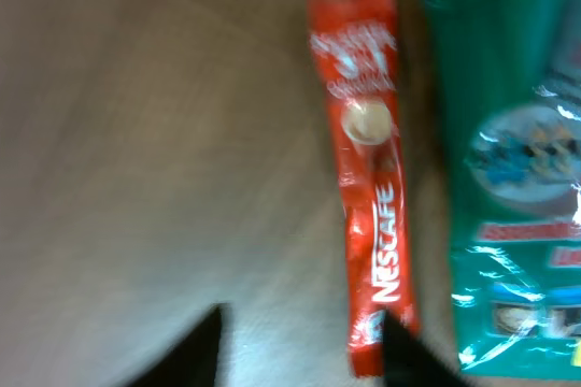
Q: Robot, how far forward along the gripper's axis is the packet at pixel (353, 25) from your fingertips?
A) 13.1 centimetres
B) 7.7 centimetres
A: B
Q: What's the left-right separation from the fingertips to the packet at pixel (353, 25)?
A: right 2.0 centimetres
